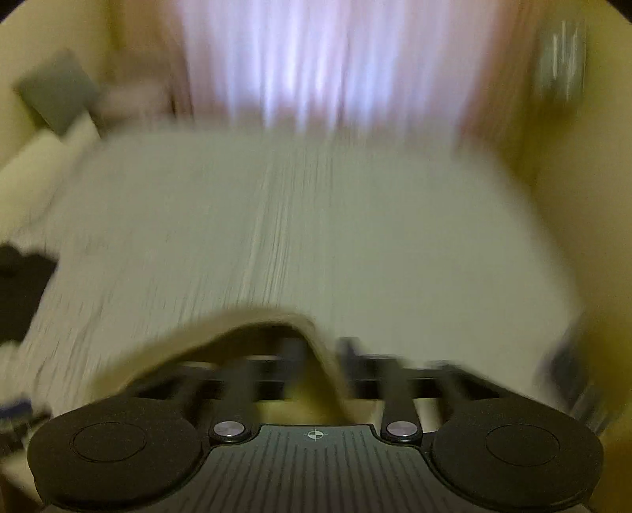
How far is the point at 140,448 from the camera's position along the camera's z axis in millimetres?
46

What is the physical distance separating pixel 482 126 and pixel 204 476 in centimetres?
223.8

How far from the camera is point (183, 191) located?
1.086 meters

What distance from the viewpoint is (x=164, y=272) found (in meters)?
0.798

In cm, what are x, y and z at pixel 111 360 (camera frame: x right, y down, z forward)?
(-49.7, 22.0, 58.5)

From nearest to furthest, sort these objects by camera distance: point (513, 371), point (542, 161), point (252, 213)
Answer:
1. point (513, 371)
2. point (252, 213)
3. point (542, 161)

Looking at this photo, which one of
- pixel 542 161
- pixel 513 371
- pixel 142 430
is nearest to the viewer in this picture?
pixel 142 430

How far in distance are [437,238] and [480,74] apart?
1.328m

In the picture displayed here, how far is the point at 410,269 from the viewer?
92.1cm

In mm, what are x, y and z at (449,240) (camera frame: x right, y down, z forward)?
(554, -128, 1052)

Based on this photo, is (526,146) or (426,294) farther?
(526,146)

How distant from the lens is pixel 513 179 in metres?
1.760

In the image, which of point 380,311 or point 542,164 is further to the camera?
point 542,164

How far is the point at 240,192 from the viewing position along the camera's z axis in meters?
1.119

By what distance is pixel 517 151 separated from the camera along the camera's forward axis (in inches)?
65.22

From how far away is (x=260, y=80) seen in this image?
140.4 cm

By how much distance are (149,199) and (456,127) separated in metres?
1.878

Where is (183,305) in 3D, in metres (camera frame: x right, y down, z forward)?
(-0.340, 0.088, 0.731)

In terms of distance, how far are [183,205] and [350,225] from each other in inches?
25.15

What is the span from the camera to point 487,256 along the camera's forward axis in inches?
39.93

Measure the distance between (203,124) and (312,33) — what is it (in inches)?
34.05

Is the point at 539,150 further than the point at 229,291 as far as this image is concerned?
Yes

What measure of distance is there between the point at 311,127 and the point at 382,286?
1.254 m
